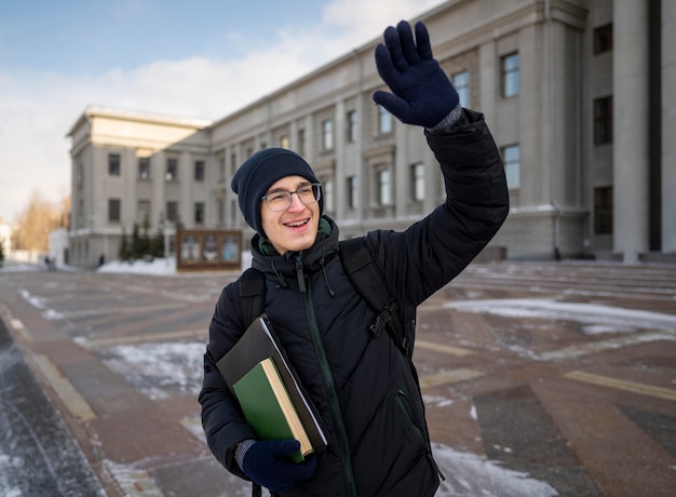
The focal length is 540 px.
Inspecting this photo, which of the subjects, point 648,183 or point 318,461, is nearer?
point 318,461

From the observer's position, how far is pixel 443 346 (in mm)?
6797

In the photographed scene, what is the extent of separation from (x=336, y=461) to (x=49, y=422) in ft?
11.9

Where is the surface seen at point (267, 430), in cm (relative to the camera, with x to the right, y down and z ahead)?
(-21, 54, 159)

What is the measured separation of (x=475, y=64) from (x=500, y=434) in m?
26.3

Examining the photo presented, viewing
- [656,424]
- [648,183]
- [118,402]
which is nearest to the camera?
[656,424]

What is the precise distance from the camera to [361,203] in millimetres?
34156

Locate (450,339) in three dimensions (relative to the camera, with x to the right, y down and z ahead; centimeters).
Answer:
(152, 123, 723)

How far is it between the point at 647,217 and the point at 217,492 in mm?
22549

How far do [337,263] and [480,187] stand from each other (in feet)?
1.68

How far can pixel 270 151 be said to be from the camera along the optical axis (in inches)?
70.7

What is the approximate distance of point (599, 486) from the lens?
117 inches

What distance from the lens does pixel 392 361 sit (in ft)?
5.56

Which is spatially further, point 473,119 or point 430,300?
point 430,300

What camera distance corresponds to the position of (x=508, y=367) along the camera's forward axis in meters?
5.59

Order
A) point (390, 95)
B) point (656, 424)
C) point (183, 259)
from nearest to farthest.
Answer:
point (390, 95) → point (656, 424) → point (183, 259)

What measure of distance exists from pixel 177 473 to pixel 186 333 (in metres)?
5.25

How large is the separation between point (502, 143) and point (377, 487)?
85.8 ft

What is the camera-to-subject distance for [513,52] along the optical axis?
25.4 m

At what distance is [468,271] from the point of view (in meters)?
19.6

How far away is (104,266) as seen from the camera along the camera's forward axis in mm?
40531

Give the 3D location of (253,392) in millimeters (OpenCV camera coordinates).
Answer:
(-251, 427, 1587)

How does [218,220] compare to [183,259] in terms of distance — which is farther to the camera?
[218,220]
